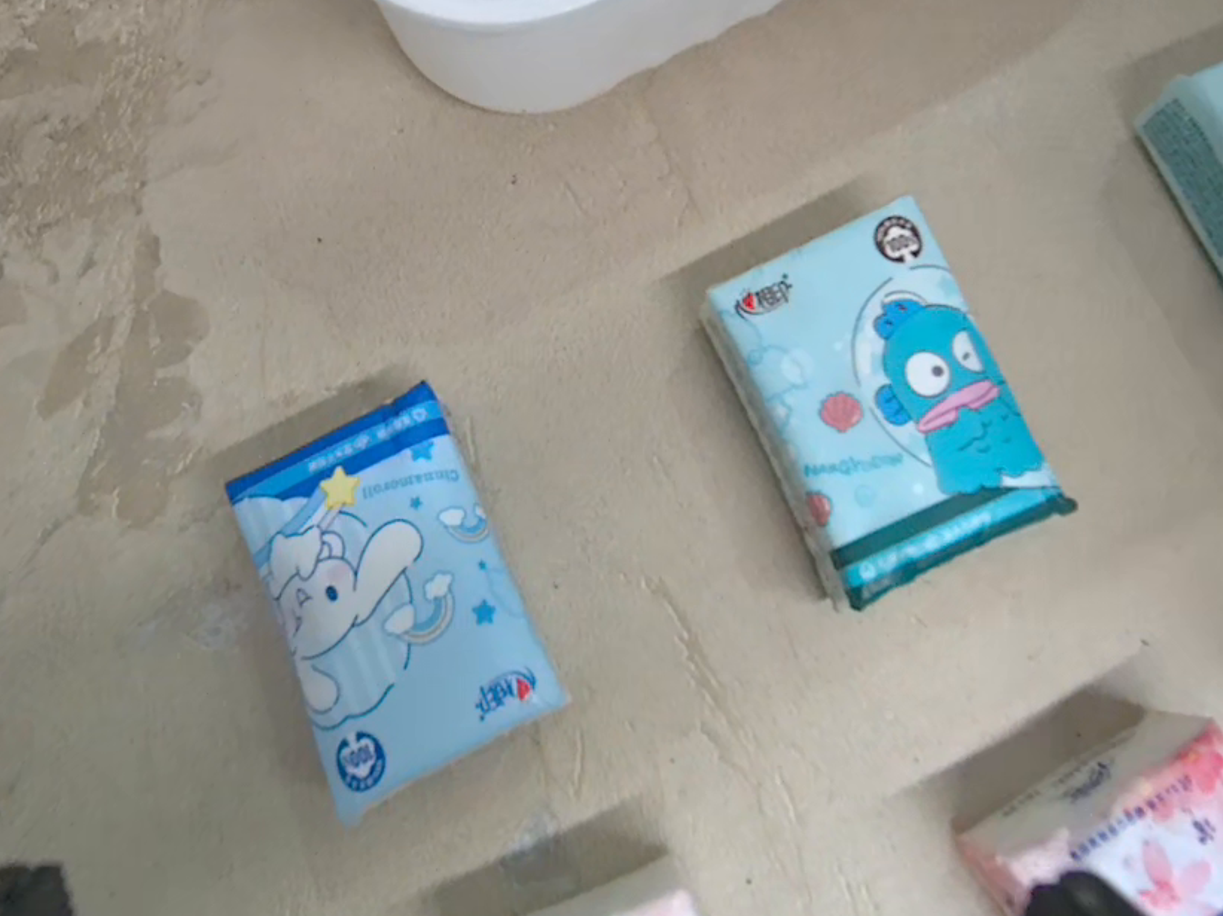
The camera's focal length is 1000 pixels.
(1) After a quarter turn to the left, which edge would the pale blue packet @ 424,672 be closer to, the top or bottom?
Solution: bottom
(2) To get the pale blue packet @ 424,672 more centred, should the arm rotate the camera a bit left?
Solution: yes
